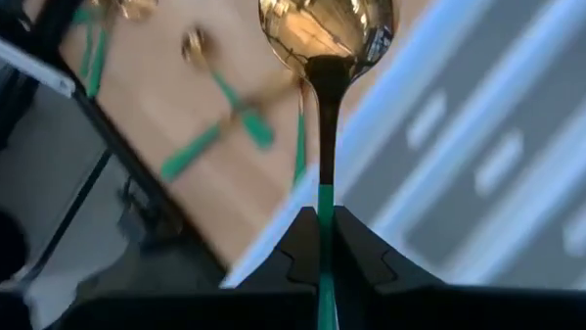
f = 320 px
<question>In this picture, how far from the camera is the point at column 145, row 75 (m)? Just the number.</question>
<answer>0.423</answer>
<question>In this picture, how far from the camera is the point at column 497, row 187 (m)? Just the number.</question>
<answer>0.220</answer>
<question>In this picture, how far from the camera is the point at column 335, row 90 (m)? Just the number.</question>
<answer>0.092</answer>
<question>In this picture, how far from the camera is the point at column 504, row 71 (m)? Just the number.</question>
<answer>0.230</answer>
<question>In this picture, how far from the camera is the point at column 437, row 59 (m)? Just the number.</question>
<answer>0.253</answer>
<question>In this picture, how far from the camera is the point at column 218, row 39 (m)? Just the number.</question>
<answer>0.369</answer>
